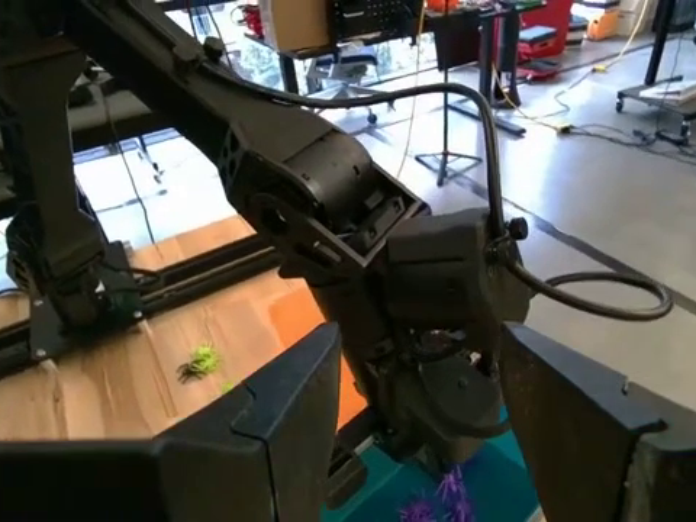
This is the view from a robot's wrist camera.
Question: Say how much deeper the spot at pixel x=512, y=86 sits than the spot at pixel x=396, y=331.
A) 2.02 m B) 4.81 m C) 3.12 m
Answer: C)

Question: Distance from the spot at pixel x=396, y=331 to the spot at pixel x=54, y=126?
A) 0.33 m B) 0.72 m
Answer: A)

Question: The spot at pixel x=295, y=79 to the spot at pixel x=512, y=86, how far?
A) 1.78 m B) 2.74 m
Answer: A)

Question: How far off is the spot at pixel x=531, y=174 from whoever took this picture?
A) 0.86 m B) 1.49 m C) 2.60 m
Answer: C)

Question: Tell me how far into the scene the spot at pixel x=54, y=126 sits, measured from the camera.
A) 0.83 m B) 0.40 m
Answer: B)

